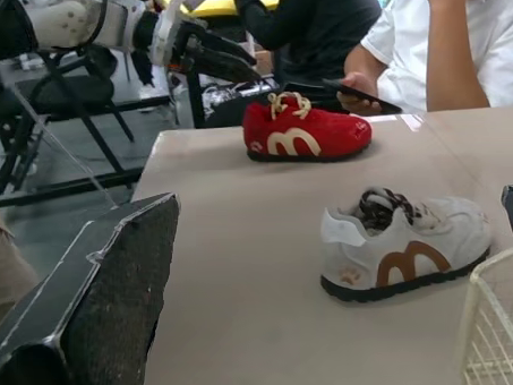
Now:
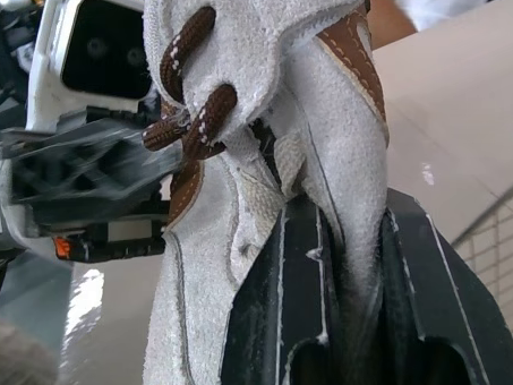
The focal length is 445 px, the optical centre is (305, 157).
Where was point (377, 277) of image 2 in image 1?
moved
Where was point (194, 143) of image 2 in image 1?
moved
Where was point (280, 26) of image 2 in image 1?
moved
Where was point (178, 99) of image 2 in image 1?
moved
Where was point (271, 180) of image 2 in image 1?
moved
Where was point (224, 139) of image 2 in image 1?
moved
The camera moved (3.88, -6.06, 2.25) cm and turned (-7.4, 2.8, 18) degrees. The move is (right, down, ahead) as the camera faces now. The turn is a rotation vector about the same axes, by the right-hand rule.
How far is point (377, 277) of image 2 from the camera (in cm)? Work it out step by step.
Same point in image 1: it moved, so can't triangulate
Depth by eye ≈ 7.3 cm
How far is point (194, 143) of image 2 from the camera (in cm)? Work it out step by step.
Same point in image 1: it moved, so can't triangulate
Depth by eye ≈ 9.5 cm
